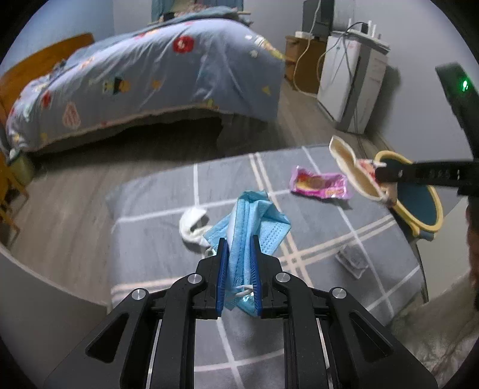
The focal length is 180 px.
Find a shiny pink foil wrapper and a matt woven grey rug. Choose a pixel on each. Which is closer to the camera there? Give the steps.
Shiny pink foil wrapper: pixel (320, 185), depth ≈ 31.5 cm
Matt woven grey rug: pixel (167, 239), depth ≈ 26.3 cm
Compare the depths: 26.3 < 31.5
Closer: matt woven grey rug
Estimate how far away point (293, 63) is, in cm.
120.6
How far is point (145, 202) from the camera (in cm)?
30.3
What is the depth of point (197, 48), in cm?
45.4
